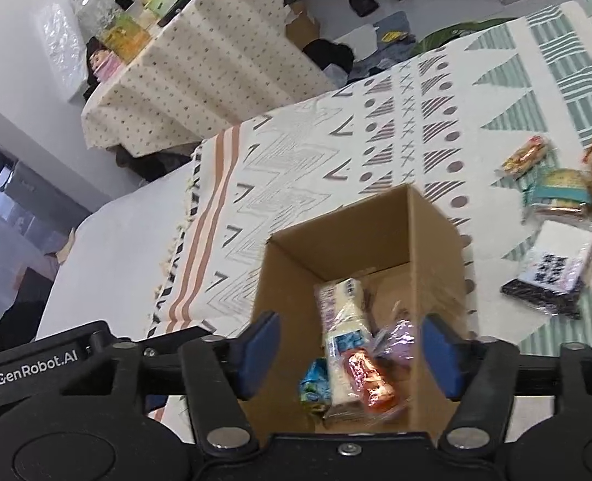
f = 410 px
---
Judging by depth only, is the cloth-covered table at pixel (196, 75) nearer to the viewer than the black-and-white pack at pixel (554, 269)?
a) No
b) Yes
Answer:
a
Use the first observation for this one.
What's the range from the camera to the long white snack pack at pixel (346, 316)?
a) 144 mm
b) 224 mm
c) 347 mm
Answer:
c
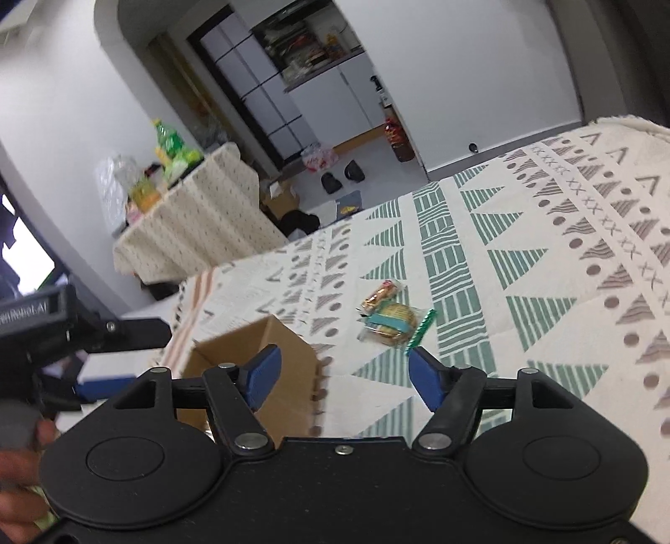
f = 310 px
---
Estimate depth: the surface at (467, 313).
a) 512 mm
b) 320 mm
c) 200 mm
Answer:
b
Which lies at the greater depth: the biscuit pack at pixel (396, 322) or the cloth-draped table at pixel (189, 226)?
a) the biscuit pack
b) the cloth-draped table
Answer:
b
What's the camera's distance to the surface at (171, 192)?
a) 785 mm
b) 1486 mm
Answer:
a
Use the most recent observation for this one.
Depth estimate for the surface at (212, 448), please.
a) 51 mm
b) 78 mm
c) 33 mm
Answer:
a
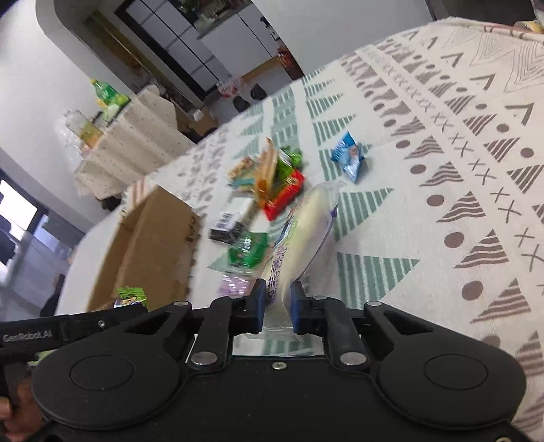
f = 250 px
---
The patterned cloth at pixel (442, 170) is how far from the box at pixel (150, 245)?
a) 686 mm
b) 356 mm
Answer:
b
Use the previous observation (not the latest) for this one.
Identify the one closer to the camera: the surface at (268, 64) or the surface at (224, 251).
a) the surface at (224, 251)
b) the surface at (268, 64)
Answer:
a
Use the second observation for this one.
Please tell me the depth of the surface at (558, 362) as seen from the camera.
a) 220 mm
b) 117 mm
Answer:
a
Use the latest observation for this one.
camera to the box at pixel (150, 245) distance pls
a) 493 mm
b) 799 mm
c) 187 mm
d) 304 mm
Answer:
d
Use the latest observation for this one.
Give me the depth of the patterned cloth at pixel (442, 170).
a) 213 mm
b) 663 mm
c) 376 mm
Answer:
a
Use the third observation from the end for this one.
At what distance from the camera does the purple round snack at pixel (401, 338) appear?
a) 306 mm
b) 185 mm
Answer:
a
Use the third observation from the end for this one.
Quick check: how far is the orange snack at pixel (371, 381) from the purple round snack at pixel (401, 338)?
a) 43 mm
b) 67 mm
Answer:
a
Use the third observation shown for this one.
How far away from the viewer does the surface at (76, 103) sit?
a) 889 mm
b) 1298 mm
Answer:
b
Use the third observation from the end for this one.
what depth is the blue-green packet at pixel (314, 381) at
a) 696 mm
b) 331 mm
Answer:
b
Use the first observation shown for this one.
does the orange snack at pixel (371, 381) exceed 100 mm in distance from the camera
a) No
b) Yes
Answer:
b
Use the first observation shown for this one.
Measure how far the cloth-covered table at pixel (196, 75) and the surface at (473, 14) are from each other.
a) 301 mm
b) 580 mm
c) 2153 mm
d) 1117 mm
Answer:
d
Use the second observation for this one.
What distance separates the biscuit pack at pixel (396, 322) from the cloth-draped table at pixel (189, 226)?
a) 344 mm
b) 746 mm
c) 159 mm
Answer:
b
